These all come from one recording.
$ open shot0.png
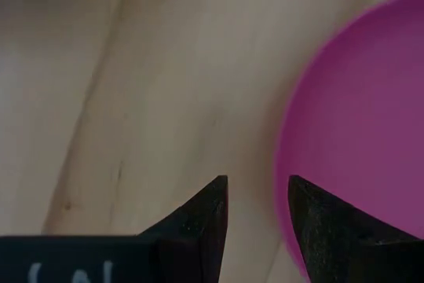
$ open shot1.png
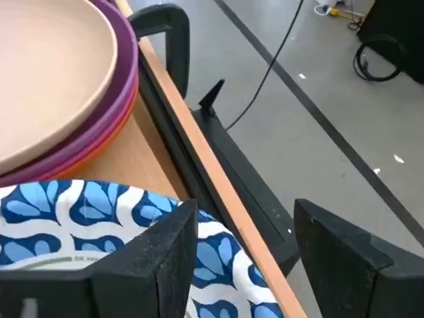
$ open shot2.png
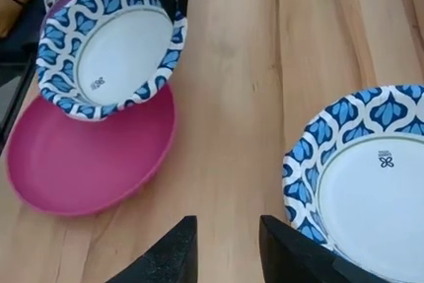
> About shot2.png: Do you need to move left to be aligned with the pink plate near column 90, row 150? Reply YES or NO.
YES.
